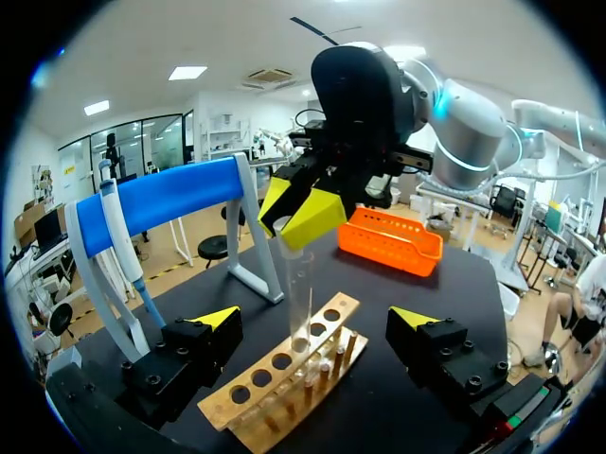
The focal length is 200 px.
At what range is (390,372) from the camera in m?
0.23

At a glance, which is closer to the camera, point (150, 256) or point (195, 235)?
point (150, 256)

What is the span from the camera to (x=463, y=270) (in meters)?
0.45

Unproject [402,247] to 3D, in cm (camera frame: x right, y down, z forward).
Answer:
(21.0, 2.5, 43.4)

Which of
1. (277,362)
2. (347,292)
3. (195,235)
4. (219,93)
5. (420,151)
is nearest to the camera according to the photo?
(420,151)

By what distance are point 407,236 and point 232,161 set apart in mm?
507

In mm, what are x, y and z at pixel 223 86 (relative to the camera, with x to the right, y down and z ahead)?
(-2015, -3420, 3296)

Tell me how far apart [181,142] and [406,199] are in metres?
5.95

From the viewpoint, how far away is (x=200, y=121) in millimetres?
3498

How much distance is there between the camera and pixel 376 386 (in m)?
0.22

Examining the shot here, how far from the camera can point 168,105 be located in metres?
3.44

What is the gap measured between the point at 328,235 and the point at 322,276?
202 millimetres

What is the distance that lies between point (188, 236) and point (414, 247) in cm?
263.0

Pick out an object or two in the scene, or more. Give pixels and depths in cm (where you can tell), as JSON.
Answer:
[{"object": "pipette", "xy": [118, 236]}, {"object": "clear test tube", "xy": [301, 293]}, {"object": "blue stand", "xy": [162, 194], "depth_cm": 20.5}]

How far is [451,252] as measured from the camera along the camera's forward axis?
0.54 m

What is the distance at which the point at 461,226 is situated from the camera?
2224 millimetres

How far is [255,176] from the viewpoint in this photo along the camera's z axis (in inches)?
116.37
